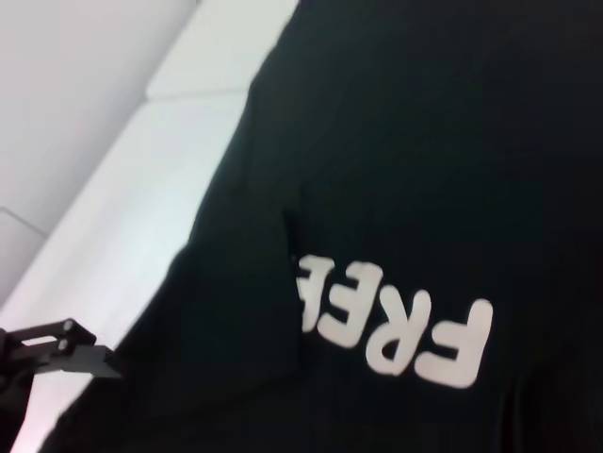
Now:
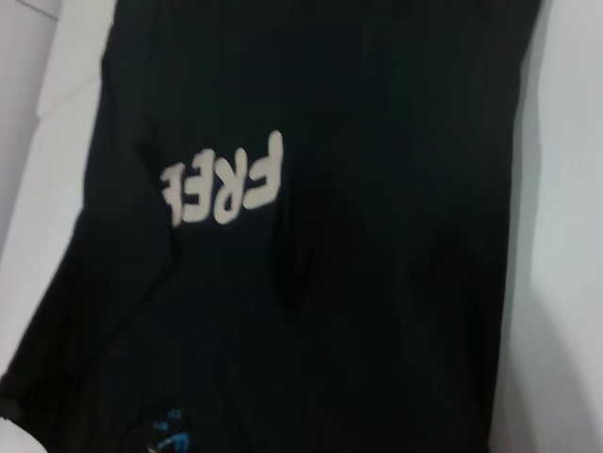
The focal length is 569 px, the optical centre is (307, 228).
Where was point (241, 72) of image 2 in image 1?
[446, 199]
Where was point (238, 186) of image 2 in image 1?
[411, 338]
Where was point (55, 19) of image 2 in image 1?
[197, 2]
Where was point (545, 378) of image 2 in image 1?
out of view
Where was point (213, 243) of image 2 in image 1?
[355, 386]
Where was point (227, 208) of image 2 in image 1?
[387, 355]
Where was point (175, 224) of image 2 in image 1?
[306, 328]
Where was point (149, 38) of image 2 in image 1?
[321, 90]
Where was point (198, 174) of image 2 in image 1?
[353, 287]
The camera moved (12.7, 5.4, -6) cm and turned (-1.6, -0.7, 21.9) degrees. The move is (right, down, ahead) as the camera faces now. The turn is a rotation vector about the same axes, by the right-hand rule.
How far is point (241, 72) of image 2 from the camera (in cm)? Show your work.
In image 1: (446, 199)
Lens distortion: small
With the camera's turn undone = (446, 199) rotated by (1.6, 0.7, -21.9) degrees = (430, 132)
Disparity in x = 430 − 241 = 189 px
Pixels from centre = 430 − 307 = 123 px
Depth = (focal length × move right − pixels from centre × move ahead) / disparity = (569 × 12.7 − 123 × (-6)) / 189 = (7226.3 − (-738)) / 189 = 7964.3 / 189 = 42.1 cm
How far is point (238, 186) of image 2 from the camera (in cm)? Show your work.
In image 1: (411, 338)
Lens distortion: small
With the camera's turn undone = (411, 338) rotated by (1.6, 0.7, -21.9) degrees = (448, 274)
Disparity in x = 448 − 238 = 210 px
Pixels from centre = 448 − 307 = 141 px
Depth = (focal length × move right − pixels from centre × move ahead) / disparity = (569 × 12.7 − 141 × (-6)) / 210 = (7226.3 − (-846)) / 210 = 8072.3 / 210 = 38.4 cm
